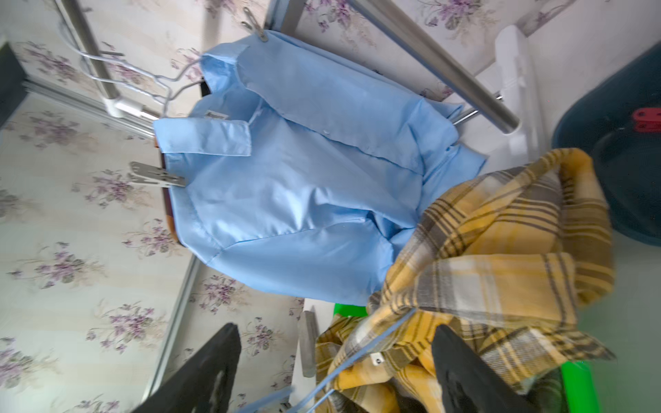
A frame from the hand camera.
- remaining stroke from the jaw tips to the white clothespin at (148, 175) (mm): 191
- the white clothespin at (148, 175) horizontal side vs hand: left
